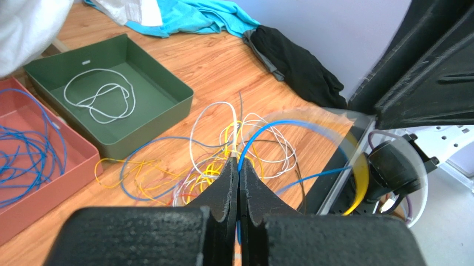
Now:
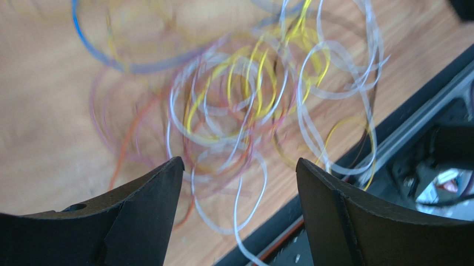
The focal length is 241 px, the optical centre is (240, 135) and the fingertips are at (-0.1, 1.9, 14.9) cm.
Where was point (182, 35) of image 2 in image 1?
[173, 175]
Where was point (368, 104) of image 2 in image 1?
[297, 177]
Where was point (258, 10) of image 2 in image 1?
[209, 150]
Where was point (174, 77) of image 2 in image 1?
[173, 195]
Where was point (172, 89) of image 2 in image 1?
[173, 199]
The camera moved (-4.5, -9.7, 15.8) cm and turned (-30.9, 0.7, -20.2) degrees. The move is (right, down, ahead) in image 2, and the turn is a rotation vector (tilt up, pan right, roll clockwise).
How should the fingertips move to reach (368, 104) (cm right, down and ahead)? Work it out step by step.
Match in image 1: (297, 177)
Lens distortion: small
Without the rotation = (297, 177) rotated by (30.9, -0.7, 20.2) degrees = (301, 63)
Shift in x = 301 − 368 = -67 px
Pixels from centre = 301 − 240 = 61 px
Depth = (focal length × move right − pixels from centre × move ahead) ÷ shift = (241 × (-4.5) − 61 × 15.8) ÷ (-67) = (-1084.5 − 963.8) ÷ (-67) = -2048.3 ÷ (-67) = 30.6 cm
Right of the camera ≈ 16.4 cm
Down from the camera ≈ -3.9 cm
From the fingertips = (right, down, depth) − fingertips = (16.4, -3.9, 30.6) − (-0.1, 1.9, 14.9) = (16.5, -5.8, 15.7) cm
Between the fingers? no
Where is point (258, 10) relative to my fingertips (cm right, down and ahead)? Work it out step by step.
Match in image 1: (209, 150)
Lens distortion: small
Without the rotation = (209, 150) rotated by (30.9, -0.7, 20.2) degrees = (223, -2)
Shift in x = 223 − 258 = -35 px
Pixels from centre = 223 − 240 = -17 px
Depth = (focal length × move right − pixels from centre × move ahead) ÷ shift = (241 × (-4.5) − (-17) × 15.8) ÷ (-35) = (-1084.5 − (-268.6)) ÷ (-35) = -815.9 ÷ (-35) = 23.3 cm
Right of the camera = (x − centre x) × depth ÷ focal length = (258 − 240) × 23.3 ÷ 241 = 1.7 cm
Down from the camera = (y − centre y) × depth ÷ focal length = (10 − 135) × 23.3 ÷ 241 = -12.1 cm
From the fingertips = (right, down, depth) − fingertips = (1.7, -12.1, 23.3) − (-0.1, 1.9, 14.9) = (1.8, -14.0, 8.4) cm
Between the fingers? no
